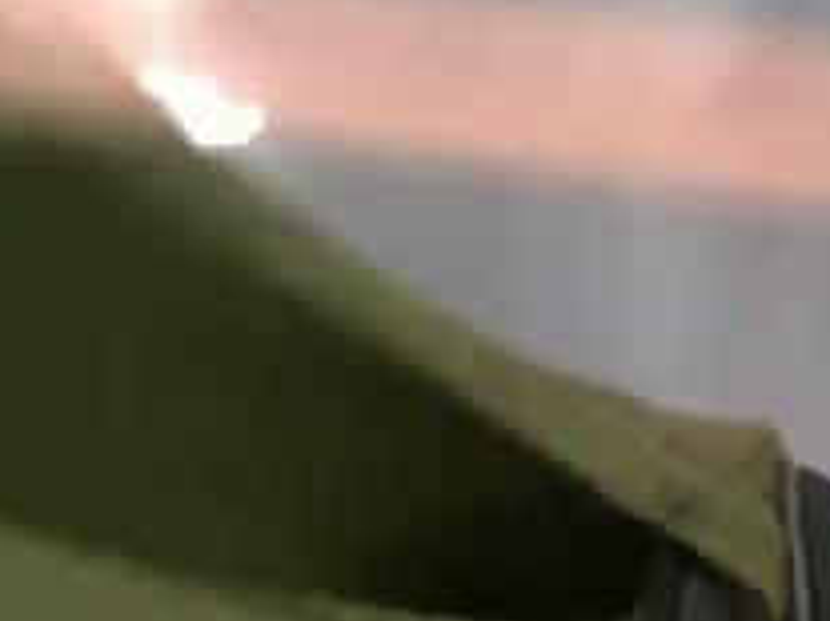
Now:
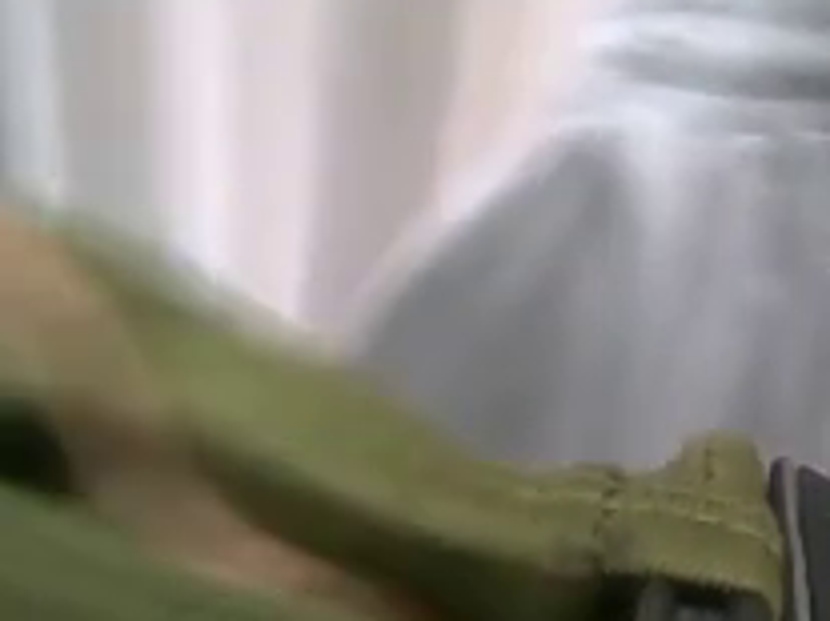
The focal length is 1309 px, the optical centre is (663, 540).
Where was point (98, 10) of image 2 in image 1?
out of view
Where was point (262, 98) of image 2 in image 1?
out of view
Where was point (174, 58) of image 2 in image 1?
out of view
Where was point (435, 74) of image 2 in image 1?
out of view
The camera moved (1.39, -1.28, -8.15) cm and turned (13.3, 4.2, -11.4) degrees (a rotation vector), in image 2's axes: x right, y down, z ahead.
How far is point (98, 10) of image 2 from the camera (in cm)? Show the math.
Same point in image 1: out of view, so can't triangulate
Depth by eye ~ 147.3 cm
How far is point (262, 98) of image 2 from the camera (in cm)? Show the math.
Same point in image 1: out of view, so can't triangulate
Depth by eye ~ 141.1 cm
